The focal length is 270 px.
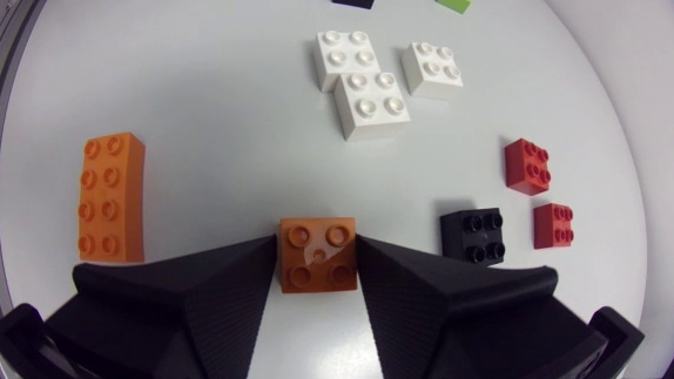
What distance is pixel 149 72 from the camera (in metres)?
0.126

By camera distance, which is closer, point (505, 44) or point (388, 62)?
point (388, 62)

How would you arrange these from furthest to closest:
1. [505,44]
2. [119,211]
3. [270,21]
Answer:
[505,44] → [270,21] → [119,211]

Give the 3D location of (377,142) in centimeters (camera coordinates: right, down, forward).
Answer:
(2.3, -2.6, 14.6)

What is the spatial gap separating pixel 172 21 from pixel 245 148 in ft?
0.406

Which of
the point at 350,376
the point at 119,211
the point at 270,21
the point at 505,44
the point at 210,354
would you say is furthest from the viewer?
the point at 505,44

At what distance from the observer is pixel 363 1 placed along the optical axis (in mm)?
166

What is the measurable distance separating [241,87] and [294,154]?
0.051 meters

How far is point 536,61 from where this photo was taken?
0.723 ft

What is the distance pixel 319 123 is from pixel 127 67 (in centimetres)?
13.9

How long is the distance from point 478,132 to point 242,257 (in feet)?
0.553

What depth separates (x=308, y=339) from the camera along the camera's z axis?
0.114 meters

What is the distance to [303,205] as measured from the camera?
12.9 centimetres

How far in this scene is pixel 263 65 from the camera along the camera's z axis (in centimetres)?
14.3

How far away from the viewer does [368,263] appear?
0.285 feet

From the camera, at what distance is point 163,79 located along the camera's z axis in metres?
0.128

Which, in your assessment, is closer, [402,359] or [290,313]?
[402,359]

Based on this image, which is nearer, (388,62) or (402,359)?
(402,359)

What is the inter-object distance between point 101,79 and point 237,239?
15.0 centimetres

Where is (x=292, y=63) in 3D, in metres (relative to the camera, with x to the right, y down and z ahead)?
(-0.026, -0.075, 0.147)

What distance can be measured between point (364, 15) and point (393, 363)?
210 millimetres

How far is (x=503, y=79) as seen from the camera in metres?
0.190

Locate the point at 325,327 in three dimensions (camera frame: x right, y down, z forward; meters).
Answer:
(-0.004, 0.067, 0.117)
